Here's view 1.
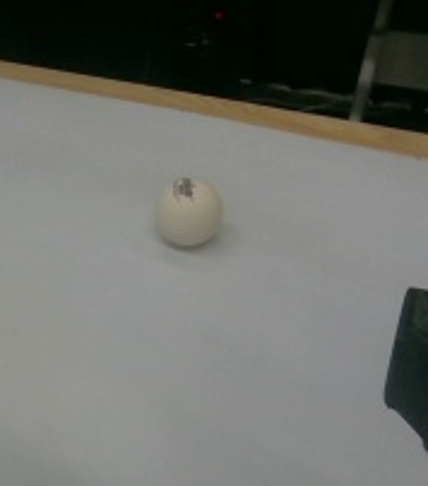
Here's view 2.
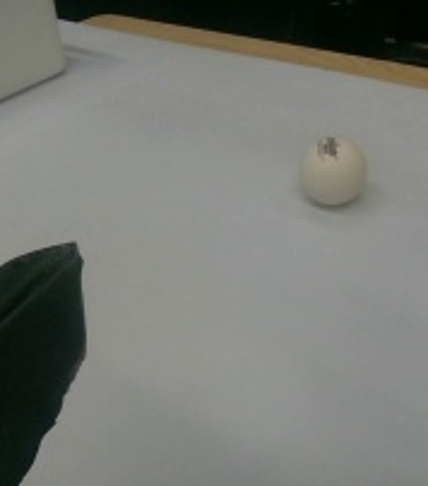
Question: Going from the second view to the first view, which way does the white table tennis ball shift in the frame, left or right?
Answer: Left

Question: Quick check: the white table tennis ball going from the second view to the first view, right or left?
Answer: Left

